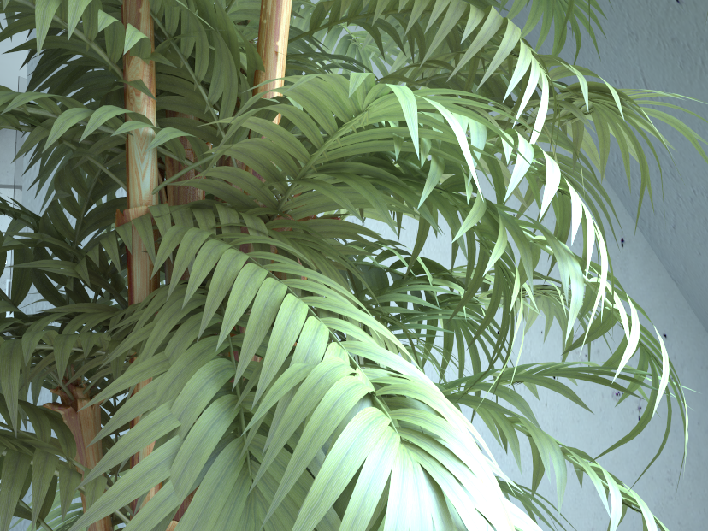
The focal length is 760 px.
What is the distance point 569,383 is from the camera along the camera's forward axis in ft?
5.96

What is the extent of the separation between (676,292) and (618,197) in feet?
0.93

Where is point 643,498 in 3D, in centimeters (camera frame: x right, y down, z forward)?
(70, 57, 184)

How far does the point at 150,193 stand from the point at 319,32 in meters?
0.52

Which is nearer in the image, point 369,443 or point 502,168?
point 369,443

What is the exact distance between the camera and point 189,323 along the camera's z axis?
1.41 ft

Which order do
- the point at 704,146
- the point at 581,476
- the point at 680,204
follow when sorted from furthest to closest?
the point at 680,204, the point at 704,146, the point at 581,476

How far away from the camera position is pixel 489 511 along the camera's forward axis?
0.30m

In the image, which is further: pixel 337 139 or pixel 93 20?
pixel 93 20

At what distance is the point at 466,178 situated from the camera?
484 millimetres

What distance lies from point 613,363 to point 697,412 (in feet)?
4.62

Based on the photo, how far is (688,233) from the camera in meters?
1.72

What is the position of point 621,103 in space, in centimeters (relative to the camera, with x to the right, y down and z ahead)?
(23, -14, 66)

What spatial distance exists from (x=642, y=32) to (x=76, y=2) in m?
1.25

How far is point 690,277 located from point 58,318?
161 centimetres

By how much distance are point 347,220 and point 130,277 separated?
118 cm

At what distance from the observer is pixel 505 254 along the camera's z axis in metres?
0.52

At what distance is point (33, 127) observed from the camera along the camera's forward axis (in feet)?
1.89

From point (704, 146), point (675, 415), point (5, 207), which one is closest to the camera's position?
point (5, 207)

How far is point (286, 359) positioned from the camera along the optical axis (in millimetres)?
399

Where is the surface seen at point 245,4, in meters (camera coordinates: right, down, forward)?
(-0.09, -0.23, 0.66)

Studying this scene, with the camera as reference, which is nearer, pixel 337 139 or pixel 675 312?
pixel 337 139

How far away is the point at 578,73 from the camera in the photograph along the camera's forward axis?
0.65 meters
